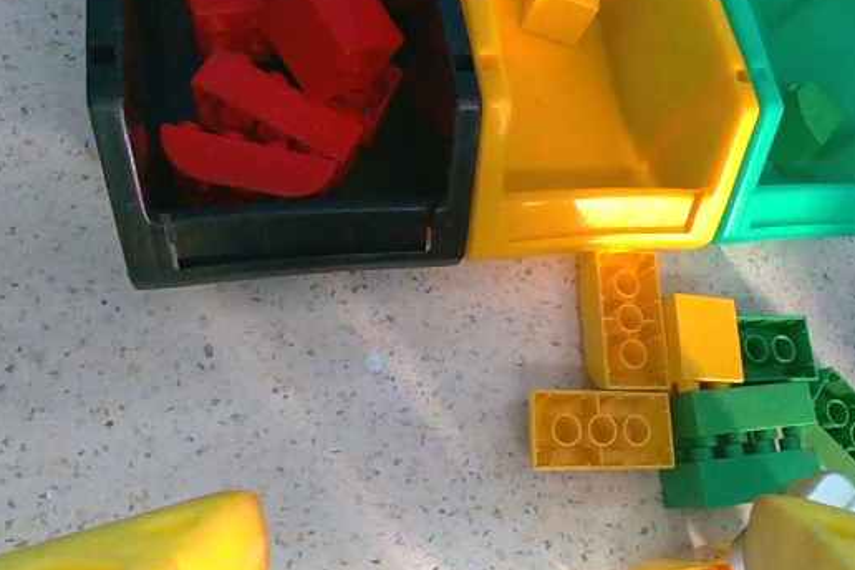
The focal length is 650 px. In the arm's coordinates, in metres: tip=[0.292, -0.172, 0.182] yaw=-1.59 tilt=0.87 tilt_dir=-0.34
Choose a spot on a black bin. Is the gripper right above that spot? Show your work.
Black bin: pixel (282, 236)
Spot straight below the gripper: (351, 523)
Error right in the image ≈ -0.037 m
Error up in the image ≈ 0.097 m
Image right, in the arm's axes = (cos(yaw), sin(yaw)) = (cos(-1.59), sin(-1.59)) = (-0.019, -1.000)
Image up, in the arm's axes = (-sin(yaw), cos(yaw)) = (1.000, -0.019)
Move = error right × image right + error up × image up = -0.037 × (-0.019, -1.000) + 0.097 × (1.000, -0.019) = (0.098, 0.035) m
Goal = tip + move = (0.292, -0.172) + (0.098, 0.035) = (0.390, -0.137) m
Length of the move = √(0.098² + 0.035²) = 0.104 m
Lined up (within 0.02 m)? 0.104 ≥ 0.02, so no
